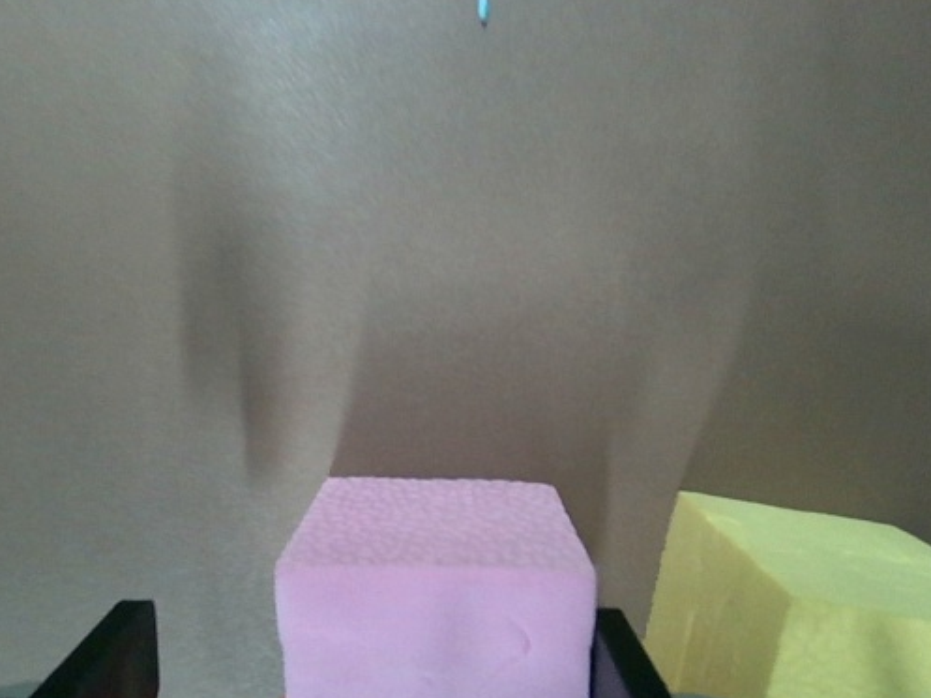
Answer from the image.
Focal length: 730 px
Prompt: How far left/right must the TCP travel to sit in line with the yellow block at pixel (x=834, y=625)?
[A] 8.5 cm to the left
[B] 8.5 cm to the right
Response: [B]

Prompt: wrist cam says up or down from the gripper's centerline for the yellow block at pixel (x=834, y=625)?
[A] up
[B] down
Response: [A]

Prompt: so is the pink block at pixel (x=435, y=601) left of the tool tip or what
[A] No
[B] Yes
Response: [A]

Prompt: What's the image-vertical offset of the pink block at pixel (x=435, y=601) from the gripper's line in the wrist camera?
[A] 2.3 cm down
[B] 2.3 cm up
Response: [B]

